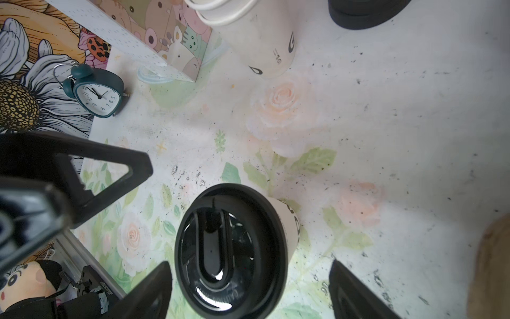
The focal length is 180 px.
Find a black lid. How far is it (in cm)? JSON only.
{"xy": [229, 260], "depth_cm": 11.3}
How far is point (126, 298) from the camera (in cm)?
6.8
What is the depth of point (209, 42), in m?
0.309
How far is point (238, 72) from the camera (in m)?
0.273
